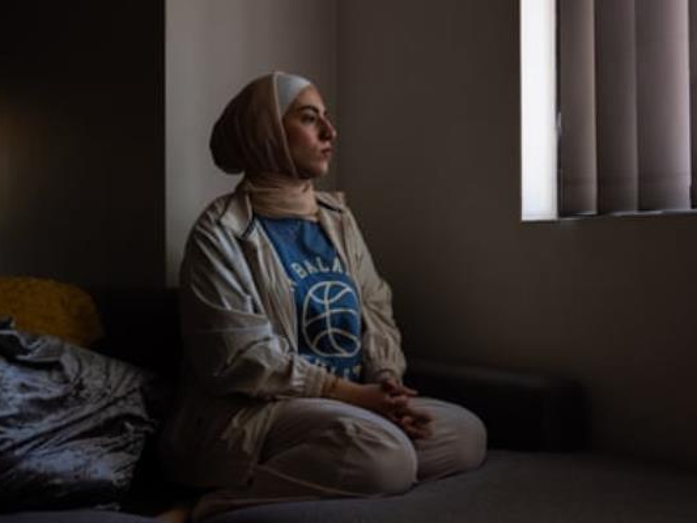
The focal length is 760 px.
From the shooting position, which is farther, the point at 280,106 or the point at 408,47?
the point at 408,47

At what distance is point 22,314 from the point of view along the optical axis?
1.53 m

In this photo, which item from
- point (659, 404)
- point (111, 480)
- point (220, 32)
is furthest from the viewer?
point (220, 32)

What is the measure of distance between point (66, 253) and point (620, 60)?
1552mm

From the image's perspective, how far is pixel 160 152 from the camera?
1914 millimetres

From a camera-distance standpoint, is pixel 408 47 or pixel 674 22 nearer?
pixel 674 22

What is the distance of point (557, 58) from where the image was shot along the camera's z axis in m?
1.83

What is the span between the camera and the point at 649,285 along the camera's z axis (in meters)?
1.62

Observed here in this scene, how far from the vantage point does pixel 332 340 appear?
1.58m

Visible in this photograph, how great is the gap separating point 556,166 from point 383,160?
53cm

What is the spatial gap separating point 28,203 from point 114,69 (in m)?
0.57

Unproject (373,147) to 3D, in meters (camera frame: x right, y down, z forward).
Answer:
(0.07, -0.34, 2.23)

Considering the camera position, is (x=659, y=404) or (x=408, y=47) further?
(x=408, y=47)

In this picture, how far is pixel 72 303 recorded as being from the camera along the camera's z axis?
164 centimetres

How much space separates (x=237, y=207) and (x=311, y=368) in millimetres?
396

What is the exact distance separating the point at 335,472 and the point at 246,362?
0.88 ft

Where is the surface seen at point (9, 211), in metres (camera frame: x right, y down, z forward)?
(-1.09, -0.16, 2.42)

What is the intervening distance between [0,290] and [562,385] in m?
1.20

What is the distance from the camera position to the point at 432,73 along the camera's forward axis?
2.05 metres

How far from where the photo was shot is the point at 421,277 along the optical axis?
2.09 metres

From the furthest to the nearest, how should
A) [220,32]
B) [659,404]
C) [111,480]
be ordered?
[220,32] > [659,404] > [111,480]

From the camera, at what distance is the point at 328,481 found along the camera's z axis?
1.26m

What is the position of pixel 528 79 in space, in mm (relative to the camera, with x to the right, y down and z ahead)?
(438, -443, 1856)
